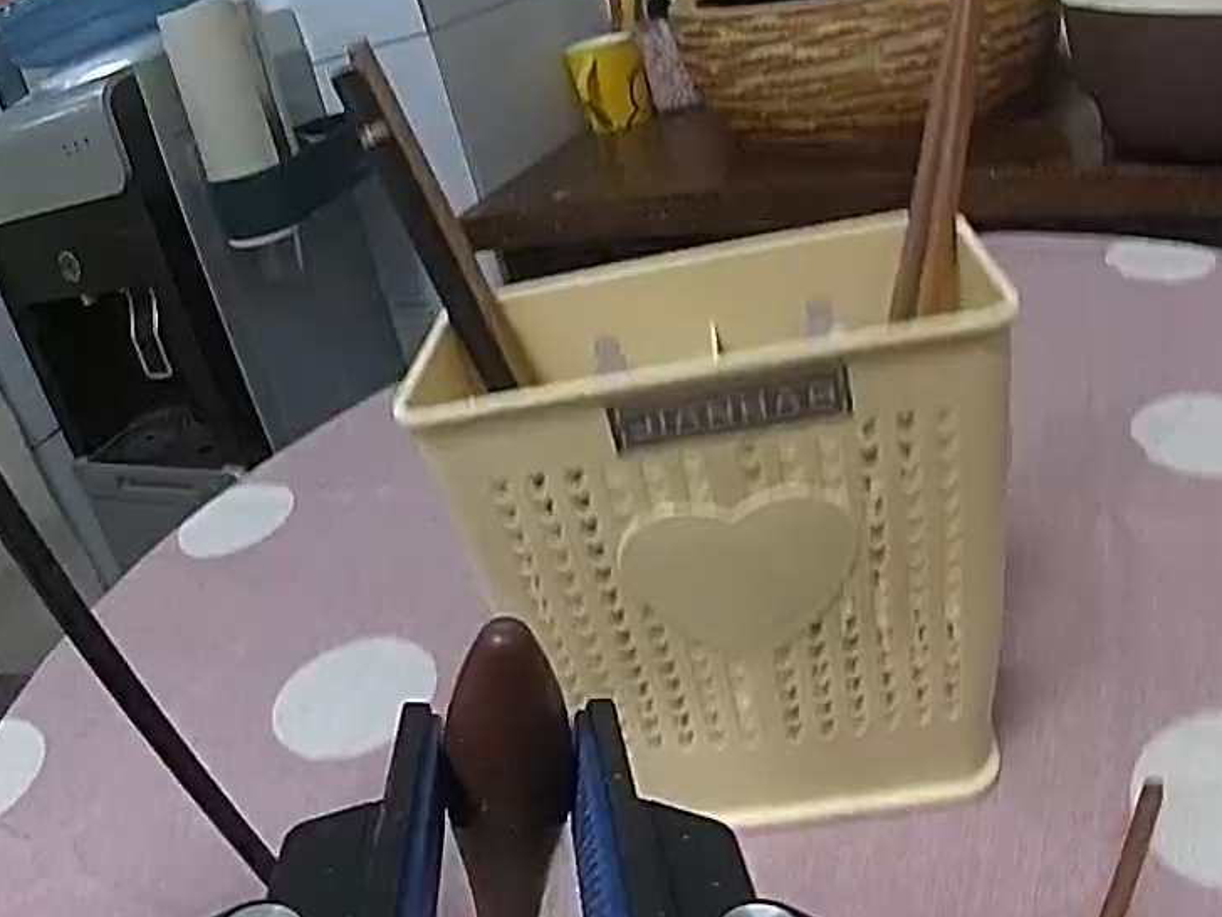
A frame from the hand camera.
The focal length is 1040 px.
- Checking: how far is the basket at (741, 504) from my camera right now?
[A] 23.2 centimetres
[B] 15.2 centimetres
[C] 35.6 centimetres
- A
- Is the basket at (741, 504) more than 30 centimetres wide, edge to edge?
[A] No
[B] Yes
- A
